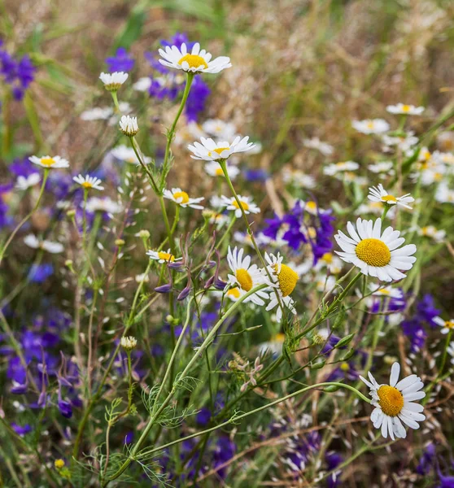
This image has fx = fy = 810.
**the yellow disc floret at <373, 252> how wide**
Close to 1.3 cm.

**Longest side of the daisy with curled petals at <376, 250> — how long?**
Looks like 2.9 cm.

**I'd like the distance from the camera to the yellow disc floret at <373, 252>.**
Roughly 29.1 cm from the viewpoint.

